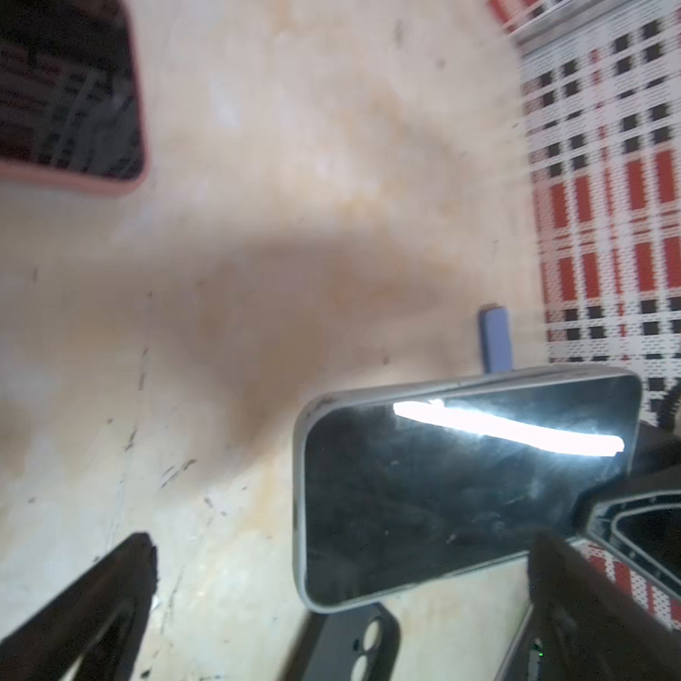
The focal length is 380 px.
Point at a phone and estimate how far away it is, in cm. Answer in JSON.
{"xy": [433, 474], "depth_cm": 13.5}
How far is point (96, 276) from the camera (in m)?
0.137
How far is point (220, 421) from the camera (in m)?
0.171
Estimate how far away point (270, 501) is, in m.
0.188
